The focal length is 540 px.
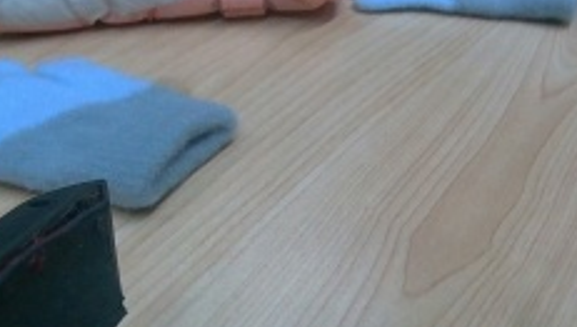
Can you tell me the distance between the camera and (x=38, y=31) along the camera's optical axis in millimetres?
293

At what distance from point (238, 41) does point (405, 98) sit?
9.4 centimetres

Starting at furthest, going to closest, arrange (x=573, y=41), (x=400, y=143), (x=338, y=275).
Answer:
(x=573, y=41)
(x=400, y=143)
(x=338, y=275)

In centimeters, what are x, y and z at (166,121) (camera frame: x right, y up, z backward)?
(-4.3, 1.5, -19.9)

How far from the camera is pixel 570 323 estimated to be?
141mm

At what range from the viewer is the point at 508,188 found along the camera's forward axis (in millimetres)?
185

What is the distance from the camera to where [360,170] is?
196 millimetres

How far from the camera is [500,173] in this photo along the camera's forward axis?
191mm

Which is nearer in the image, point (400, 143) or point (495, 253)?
point (495, 253)

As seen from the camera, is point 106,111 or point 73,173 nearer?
point 73,173

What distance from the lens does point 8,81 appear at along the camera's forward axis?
9.28 inches

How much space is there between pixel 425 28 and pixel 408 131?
94 mm

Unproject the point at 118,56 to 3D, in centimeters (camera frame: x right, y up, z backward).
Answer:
(-8.1, 5.2, -27.1)

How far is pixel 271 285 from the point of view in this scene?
0.157 metres

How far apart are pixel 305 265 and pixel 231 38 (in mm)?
156

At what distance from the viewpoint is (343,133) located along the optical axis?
0.214 m

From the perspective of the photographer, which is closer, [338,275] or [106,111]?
[338,275]

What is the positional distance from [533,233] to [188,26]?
0.204 metres

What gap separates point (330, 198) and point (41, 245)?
4.82 inches

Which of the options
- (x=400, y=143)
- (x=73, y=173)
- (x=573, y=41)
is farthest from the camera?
(x=573, y=41)

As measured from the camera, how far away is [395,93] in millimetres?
236

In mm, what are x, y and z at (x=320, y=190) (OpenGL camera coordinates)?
(12, -10, -189)

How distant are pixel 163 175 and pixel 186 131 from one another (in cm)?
1.8
